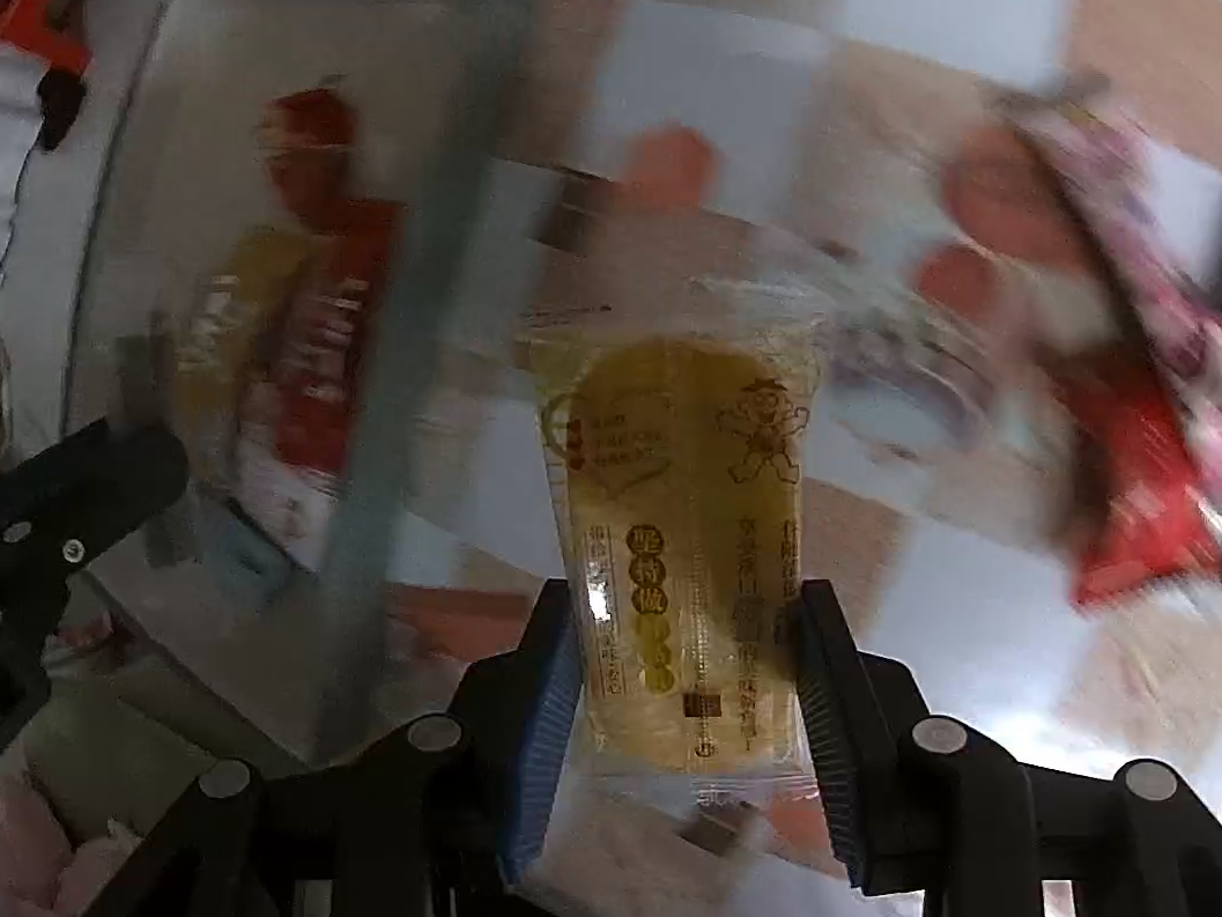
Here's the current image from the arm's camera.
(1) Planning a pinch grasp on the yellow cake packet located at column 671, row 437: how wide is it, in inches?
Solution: ~1.5 inches
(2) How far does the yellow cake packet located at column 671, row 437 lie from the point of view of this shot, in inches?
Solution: ~4.2 inches
